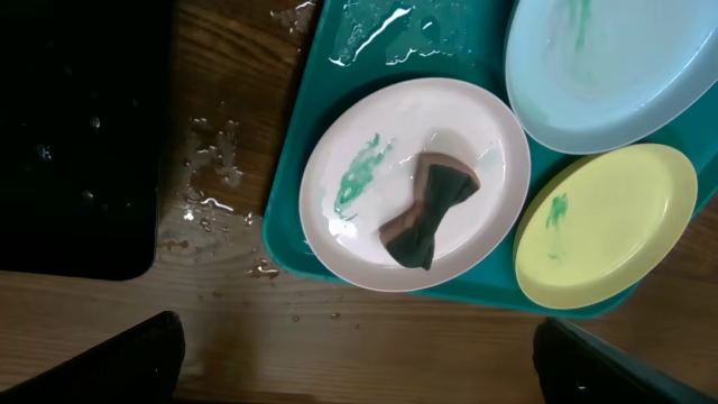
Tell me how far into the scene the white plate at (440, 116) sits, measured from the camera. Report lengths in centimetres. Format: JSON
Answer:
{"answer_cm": 27.4}
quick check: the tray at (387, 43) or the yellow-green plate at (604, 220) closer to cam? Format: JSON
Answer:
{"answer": "tray"}
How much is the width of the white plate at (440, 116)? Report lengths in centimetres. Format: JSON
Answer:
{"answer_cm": 18.5}
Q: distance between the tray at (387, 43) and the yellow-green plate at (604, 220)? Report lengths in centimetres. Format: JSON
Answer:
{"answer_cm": 28.5}
